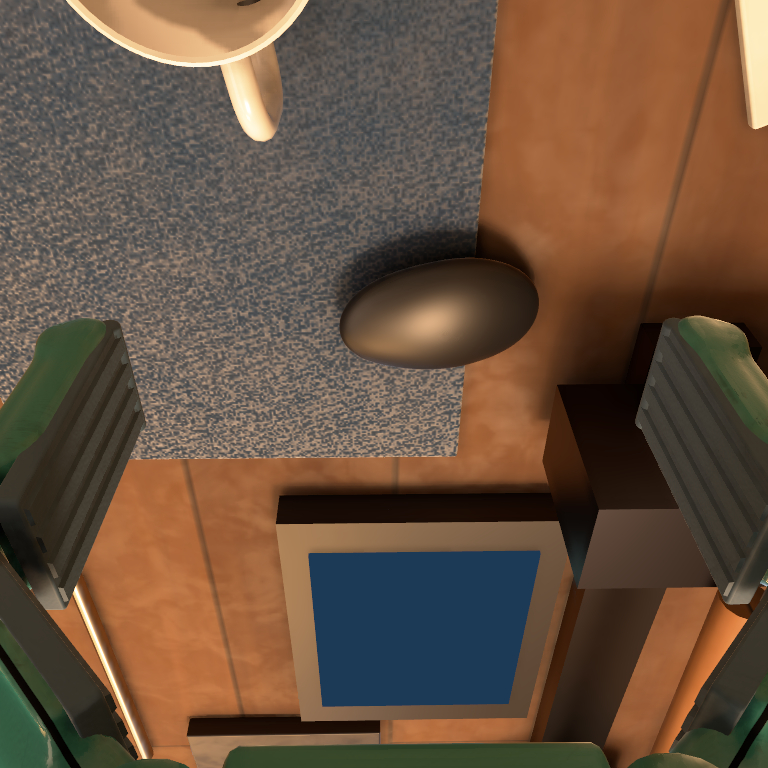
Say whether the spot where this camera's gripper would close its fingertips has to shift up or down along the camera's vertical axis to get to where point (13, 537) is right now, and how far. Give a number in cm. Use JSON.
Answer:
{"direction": "down", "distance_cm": 2.3}

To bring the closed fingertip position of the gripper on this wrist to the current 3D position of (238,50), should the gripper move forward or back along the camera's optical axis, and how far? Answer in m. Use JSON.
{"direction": "forward", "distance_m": 0.093}

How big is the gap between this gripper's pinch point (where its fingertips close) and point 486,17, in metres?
0.238

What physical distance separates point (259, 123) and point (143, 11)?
0.176ft

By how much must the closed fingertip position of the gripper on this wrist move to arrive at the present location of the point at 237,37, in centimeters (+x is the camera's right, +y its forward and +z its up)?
(-5.1, 10.7, 11.4)

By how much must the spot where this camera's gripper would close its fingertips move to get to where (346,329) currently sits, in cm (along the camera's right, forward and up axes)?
(-2.1, 24.4, 2.6)

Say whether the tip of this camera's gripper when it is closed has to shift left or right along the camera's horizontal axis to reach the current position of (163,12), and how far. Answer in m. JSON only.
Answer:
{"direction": "left", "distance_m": 0.081}

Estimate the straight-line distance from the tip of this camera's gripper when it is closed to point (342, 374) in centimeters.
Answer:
29.3

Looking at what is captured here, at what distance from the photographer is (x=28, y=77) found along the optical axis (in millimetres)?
323

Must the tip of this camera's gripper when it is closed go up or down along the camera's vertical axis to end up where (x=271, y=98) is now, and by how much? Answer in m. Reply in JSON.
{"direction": "up", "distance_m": 0.110}

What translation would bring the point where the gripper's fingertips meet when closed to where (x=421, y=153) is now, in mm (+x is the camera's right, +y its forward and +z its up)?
(16, 211, 108)

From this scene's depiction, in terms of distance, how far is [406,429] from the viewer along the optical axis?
45.6cm

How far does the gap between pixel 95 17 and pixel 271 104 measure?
7.3 centimetres

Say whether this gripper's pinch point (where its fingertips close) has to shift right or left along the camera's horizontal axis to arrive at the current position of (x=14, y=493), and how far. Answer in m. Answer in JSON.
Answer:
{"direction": "left", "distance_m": 0.050}

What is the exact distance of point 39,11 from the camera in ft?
1.006

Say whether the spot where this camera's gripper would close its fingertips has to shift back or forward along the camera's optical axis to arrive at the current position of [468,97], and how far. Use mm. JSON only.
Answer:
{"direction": "forward", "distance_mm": 195}

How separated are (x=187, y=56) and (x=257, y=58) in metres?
0.069

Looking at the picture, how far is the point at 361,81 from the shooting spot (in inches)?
12.85

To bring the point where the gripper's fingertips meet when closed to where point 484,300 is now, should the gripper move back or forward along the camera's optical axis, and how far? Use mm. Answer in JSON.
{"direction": "forward", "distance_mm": 232}

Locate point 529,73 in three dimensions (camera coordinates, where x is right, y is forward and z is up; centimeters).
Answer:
(6.7, 33.1, 14.3)
